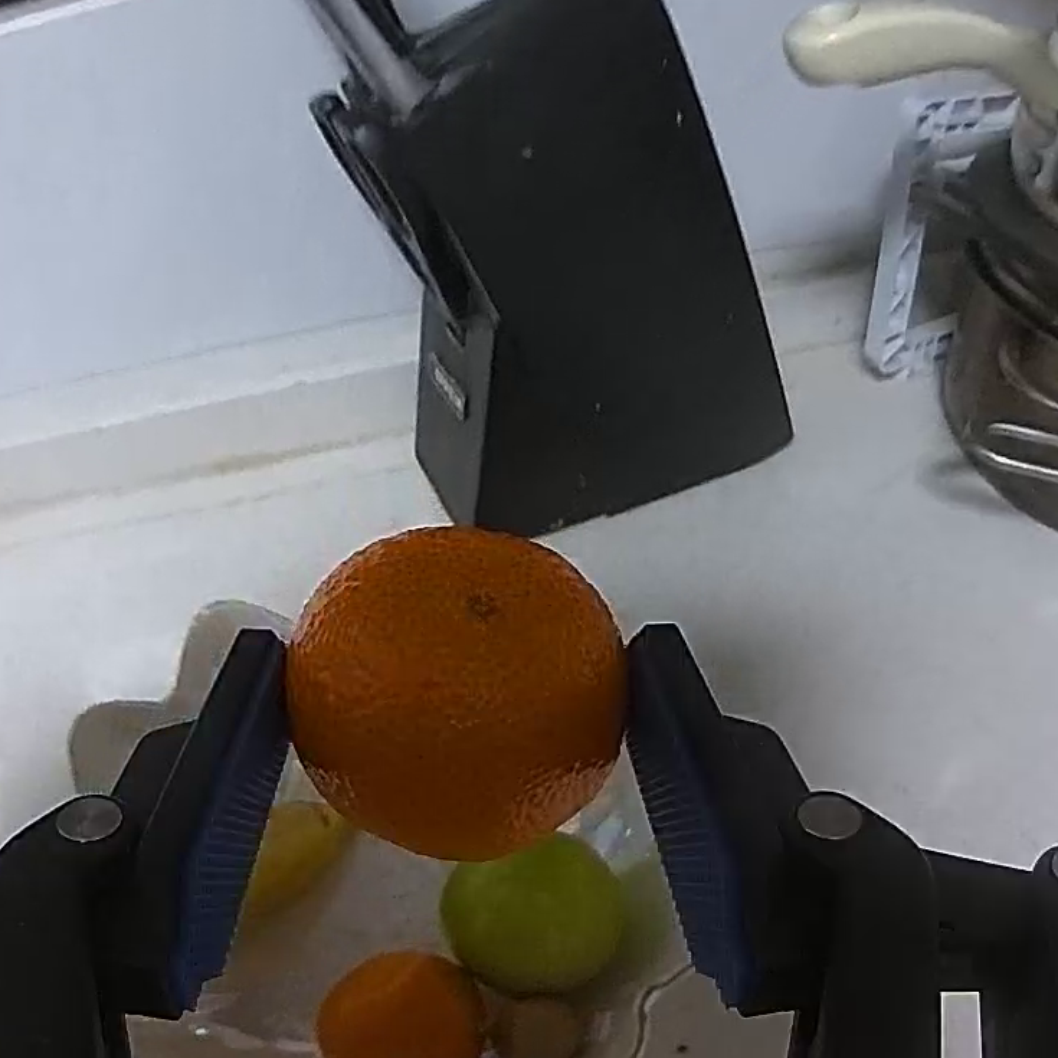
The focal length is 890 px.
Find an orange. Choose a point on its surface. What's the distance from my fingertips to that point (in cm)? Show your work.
Where the fingertips would meet: pixel (463, 658), depth ≈ 12.9 cm
Orange: pixel (454, 681), depth ≈ 10.2 cm
Forward = object depth − fingertip depth = 10.2 − 12.9 = -2.7 cm
Right of the fingertips ≈ -0.1 cm
Down from the fingertips ≈ -0.5 cm
Straight-line distance = √(forward² + right² + down²) = √((-2.7)² + (-0.1)² + (-0.5)²) = 2.7 cm
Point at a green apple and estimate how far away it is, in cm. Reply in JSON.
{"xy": [533, 921], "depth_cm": 20.2}
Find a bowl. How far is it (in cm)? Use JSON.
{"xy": [245, 1045], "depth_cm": 19.8}
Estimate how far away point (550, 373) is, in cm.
34.4
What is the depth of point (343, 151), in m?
0.32
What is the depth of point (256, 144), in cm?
38.1
